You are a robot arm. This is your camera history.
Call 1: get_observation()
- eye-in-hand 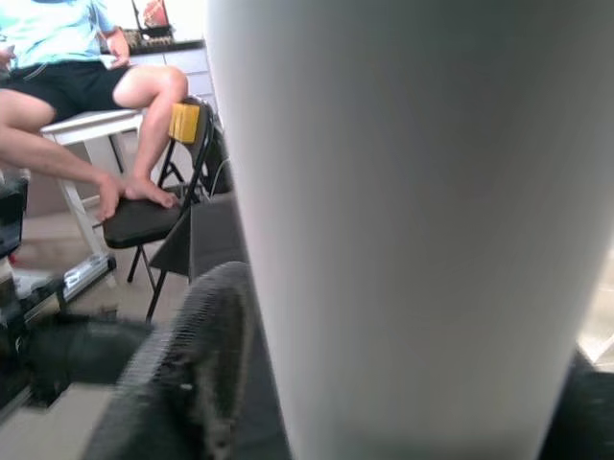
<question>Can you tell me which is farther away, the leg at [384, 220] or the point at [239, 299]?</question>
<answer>The point at [239, 299]</answer>
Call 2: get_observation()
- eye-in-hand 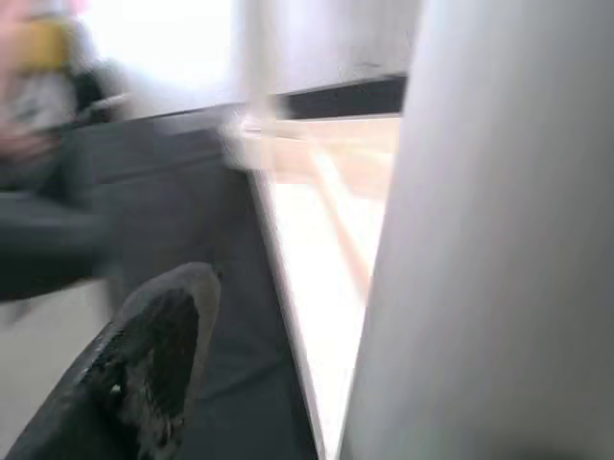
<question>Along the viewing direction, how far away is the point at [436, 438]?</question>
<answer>Approximately 62 mm</answer>
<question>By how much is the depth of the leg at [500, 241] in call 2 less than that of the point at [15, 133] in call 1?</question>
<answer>945 mm</answer>
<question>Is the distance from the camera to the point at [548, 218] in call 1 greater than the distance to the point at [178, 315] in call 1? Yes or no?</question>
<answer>No</answer>
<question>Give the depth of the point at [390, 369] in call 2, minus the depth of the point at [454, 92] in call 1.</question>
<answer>23 mm</answer>
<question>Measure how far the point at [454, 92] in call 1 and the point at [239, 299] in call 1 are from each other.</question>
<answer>Approximately 53 mm</answer>
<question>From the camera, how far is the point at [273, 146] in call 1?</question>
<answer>Approximately 47 mm</answer>
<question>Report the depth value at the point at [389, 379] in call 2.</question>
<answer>Approximately 64 mm</answer>
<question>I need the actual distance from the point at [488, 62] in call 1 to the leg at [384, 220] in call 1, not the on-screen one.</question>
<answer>Approximately 20 mm</answer>
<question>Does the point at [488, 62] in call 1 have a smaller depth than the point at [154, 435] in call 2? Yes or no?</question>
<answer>Yes</answer>
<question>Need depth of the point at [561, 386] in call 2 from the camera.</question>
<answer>Approximately 50 mm</answer>
